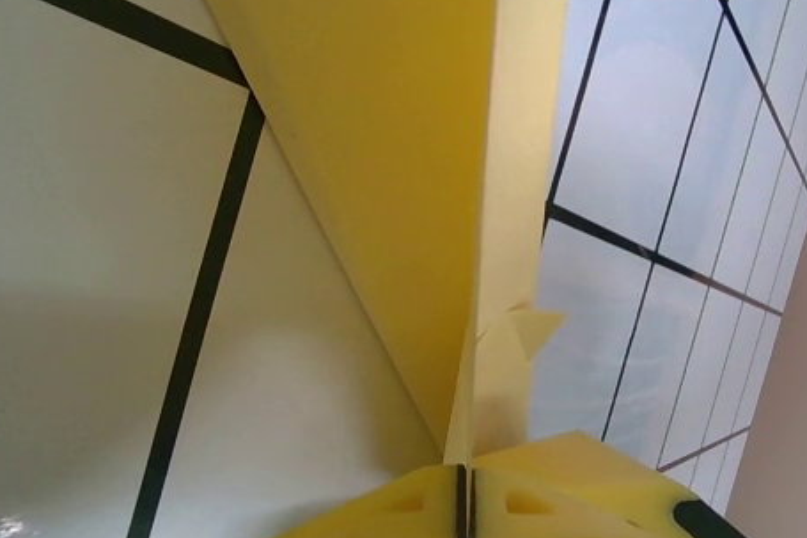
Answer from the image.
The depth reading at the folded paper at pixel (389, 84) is 12.0 centimeters.
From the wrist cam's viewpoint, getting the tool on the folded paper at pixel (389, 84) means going up.
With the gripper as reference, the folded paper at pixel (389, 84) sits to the left.
